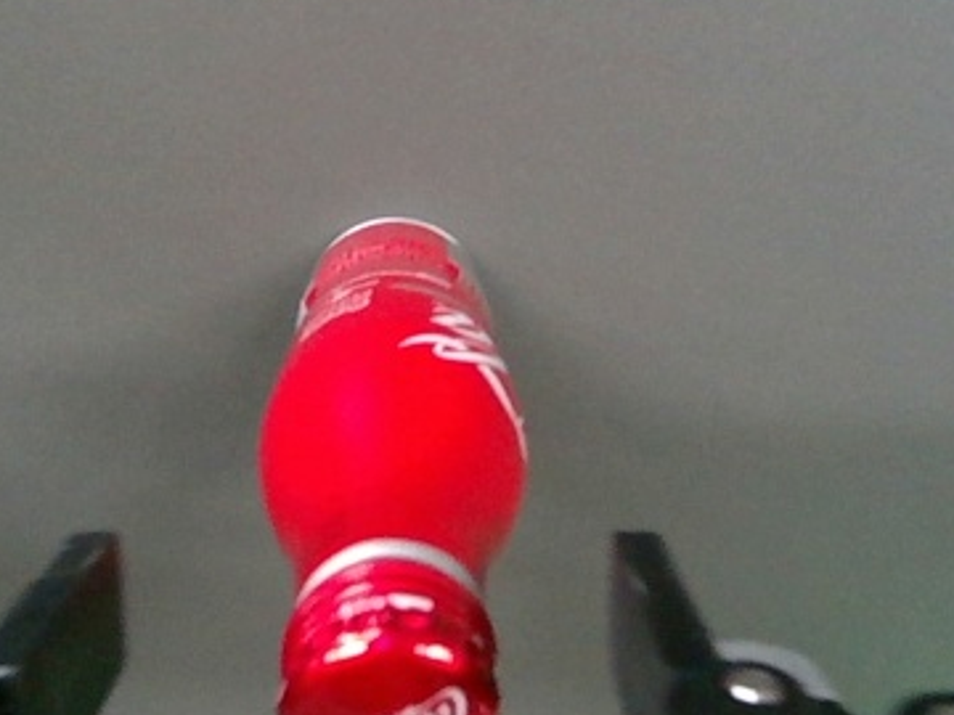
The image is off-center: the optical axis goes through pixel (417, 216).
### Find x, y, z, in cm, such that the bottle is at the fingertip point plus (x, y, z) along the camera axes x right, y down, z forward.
(0.6, -1.7, 0.3)

